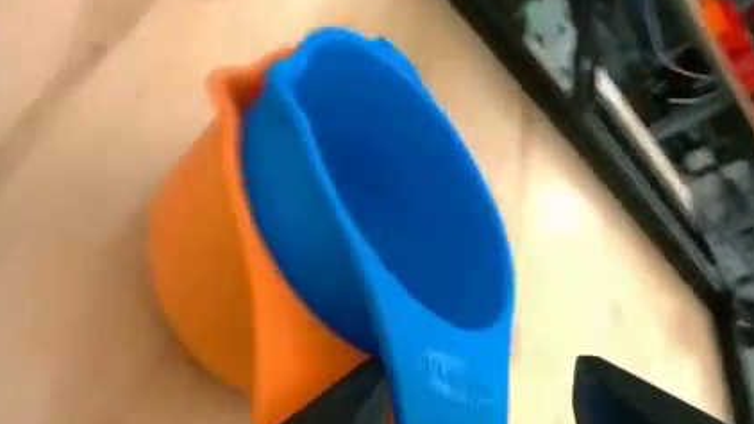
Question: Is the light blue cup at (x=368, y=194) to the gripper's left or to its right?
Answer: left

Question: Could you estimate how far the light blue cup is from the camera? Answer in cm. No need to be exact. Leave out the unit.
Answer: 17

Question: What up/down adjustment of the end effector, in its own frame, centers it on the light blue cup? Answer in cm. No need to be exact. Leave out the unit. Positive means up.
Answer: +2

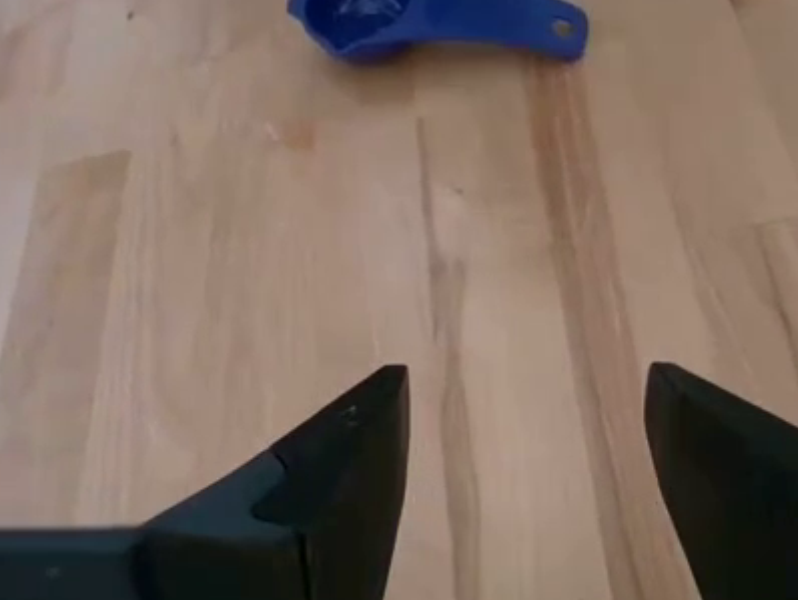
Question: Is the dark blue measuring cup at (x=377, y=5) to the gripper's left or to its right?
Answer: left

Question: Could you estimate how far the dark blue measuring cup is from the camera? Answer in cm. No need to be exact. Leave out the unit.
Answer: 29

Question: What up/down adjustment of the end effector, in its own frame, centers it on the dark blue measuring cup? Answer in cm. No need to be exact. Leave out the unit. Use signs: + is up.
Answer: +8

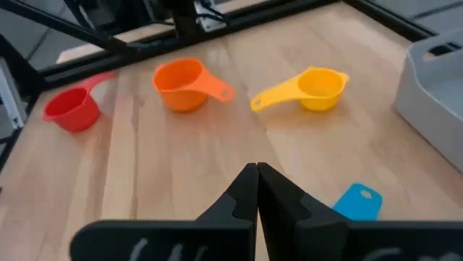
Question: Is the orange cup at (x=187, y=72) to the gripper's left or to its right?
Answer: left

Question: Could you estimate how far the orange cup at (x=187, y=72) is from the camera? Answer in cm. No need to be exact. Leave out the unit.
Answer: 39

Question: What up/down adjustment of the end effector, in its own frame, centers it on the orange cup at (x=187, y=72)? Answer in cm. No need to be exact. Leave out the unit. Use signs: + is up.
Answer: +1

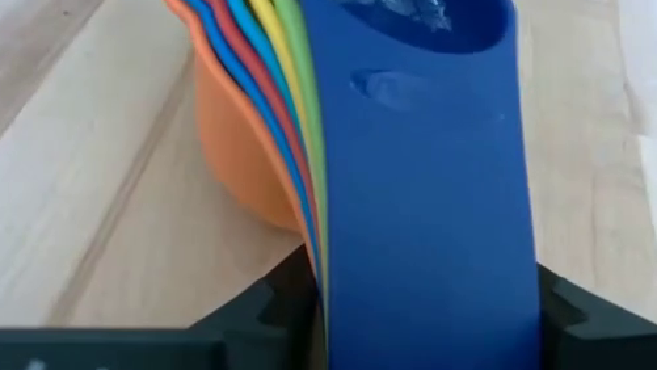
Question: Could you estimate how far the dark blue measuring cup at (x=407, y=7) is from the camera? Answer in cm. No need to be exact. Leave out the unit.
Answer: 10

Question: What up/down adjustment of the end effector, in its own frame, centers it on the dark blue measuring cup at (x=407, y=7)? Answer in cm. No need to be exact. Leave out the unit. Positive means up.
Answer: +6

